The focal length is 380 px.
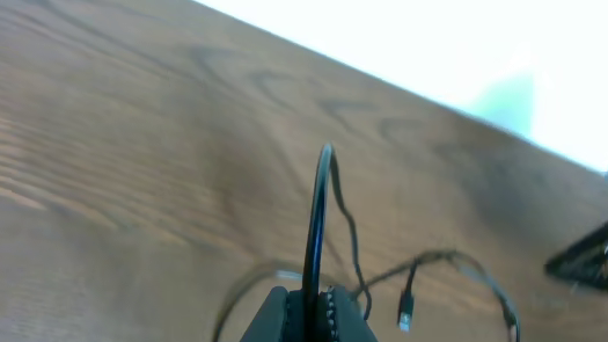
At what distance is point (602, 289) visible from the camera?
301 mm

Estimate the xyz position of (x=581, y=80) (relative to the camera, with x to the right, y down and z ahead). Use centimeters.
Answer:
(44.1, -14.4, 58.6)

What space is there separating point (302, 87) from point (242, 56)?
0.096 metres

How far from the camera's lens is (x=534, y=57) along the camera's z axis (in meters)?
0.562

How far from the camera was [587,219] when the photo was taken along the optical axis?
67.6 cm

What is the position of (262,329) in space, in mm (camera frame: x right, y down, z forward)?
(-8, 30, 70)

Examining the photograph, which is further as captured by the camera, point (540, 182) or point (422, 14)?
point (540, 182)

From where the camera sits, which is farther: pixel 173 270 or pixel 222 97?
pixel 222 97

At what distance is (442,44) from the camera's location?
565 mm

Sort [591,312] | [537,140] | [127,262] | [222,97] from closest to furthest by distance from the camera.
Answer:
[127,262], [222,97], [591,312], [537,140]

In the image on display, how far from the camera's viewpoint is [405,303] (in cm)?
45.4

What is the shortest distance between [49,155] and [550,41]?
0.657 meters

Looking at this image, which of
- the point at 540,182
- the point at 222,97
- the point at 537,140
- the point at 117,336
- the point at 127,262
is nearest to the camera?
the point at 117,336

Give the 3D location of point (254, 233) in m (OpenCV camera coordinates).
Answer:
(-0.056, 0.071, 0.427)

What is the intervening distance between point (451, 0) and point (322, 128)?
9.59 inches

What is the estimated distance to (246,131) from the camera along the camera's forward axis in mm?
484

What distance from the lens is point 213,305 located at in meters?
0.377

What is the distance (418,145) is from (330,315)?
547 millimetres

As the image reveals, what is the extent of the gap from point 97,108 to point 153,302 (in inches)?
8.81

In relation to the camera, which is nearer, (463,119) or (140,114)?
(140,114)

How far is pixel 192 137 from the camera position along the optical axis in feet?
1.485

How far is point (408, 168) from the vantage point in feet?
1.845

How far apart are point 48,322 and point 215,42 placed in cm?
38.7
